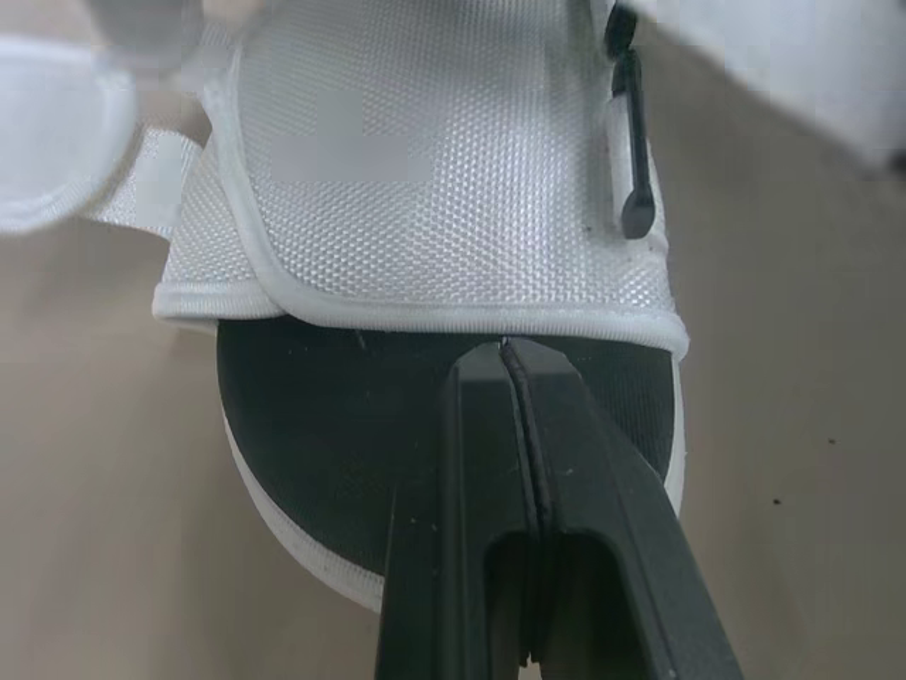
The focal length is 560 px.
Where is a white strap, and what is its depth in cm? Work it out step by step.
Pixel: (136, 204)
Edge pixels: (127, 226), (159, 129)
Size in pixels = √((159 - 127)² + (226 - 129)²) = 102 px
Real size ≈ 2.4 cm
Depth = focal length × real size / size in pixels = 560 × 2.4 / 102 = 13.2 cm
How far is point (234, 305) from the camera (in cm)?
10.5
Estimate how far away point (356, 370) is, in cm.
10.3
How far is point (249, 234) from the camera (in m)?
0.107
